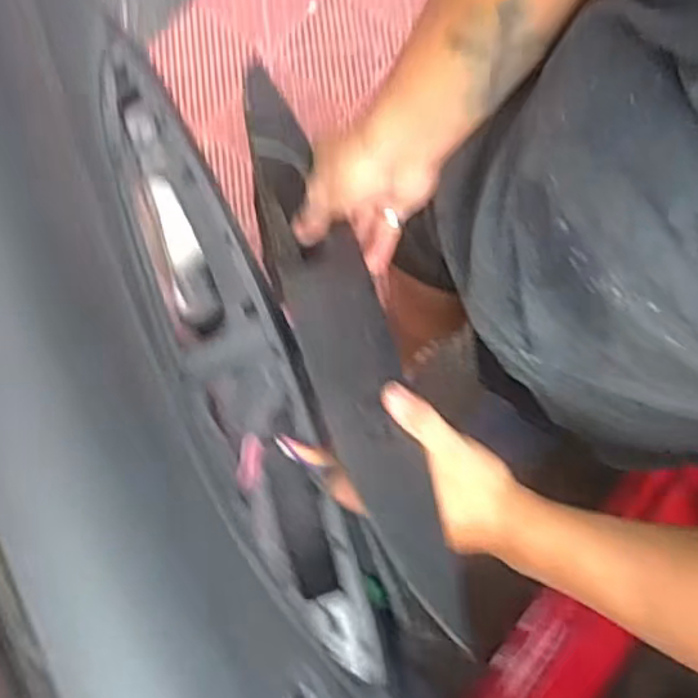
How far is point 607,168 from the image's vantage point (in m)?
0.351

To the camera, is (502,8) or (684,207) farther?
(502,8)

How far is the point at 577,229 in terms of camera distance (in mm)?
387

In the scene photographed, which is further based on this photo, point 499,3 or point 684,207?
point 499,3

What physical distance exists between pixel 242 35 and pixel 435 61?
114.4 centimetres

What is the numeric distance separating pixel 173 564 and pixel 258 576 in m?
0.081

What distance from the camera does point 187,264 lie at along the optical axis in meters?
0.651

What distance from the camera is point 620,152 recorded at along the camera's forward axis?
0.342m

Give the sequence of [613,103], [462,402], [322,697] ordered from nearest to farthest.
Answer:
[613,103], [322,697], [462,402]

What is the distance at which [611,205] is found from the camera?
354mm

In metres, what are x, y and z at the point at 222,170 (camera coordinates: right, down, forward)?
(-0.249, -0.350, 1.451)

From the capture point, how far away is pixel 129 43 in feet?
2.088

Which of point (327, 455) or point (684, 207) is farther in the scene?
point (327, 455)

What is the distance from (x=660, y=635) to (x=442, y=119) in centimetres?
34.7

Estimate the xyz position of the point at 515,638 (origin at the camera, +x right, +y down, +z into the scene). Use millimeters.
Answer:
(214, 371, 949)

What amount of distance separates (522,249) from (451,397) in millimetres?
802

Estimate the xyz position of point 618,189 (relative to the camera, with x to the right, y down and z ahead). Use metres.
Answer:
(0.126, -0.074, 0.346)

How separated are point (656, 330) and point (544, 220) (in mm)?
95

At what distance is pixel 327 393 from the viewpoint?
0.507 meters

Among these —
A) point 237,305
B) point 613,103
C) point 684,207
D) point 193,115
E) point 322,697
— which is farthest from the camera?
point 193,115

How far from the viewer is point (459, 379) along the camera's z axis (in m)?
1.241

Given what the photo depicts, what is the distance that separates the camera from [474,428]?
1.261 m

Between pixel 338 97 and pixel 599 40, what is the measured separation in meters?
1.184
